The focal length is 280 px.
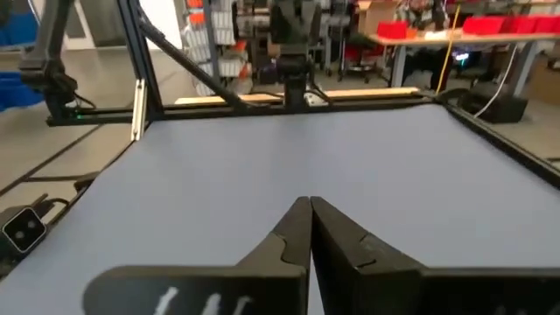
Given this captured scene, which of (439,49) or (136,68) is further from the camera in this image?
(439,49)

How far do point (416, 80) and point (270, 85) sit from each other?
67.50 inches

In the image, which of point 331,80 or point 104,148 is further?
point 331,80

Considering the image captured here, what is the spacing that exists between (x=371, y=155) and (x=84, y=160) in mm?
2580

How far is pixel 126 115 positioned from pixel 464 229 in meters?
0.733

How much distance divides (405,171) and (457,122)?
0.852 ft

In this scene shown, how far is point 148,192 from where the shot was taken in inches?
17.44

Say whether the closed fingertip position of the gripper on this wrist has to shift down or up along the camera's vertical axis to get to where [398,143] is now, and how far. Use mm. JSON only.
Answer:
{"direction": "up", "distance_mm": 49}

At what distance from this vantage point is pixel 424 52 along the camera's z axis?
8.776 feet

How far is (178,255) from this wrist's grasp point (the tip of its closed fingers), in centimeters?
27.8

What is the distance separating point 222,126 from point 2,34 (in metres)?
3.835

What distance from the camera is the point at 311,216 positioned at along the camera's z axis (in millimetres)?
85

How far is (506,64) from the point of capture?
303.0 centimetres

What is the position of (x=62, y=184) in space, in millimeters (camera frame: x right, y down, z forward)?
(-1586, 186, 2027)

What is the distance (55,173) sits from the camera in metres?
2.180

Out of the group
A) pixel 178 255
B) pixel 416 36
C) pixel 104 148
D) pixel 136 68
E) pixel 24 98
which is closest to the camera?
pixel 178 255

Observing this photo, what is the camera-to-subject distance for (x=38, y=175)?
7.153 ft

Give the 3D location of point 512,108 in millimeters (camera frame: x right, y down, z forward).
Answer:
(2004, -431, 2431)

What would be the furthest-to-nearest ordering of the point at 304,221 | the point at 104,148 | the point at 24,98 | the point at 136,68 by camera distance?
the point at 24,98, the point at 104,148, the point at 136,68, the point at 304,221

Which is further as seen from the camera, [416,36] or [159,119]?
[416,36]

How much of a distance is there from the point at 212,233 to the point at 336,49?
3764 millimetres

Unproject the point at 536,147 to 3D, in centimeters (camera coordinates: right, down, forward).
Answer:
(187.2, -8.2, 205.4)

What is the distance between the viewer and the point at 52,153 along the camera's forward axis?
2.508 meters

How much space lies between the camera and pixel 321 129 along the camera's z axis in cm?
61.4

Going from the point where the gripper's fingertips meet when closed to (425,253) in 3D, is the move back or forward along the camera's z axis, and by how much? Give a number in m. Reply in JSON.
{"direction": "forward", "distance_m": 0.215}

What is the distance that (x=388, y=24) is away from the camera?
221.9cm

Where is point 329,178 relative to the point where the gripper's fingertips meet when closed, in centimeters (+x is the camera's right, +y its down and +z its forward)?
(6.7, 1.3, 34.9)
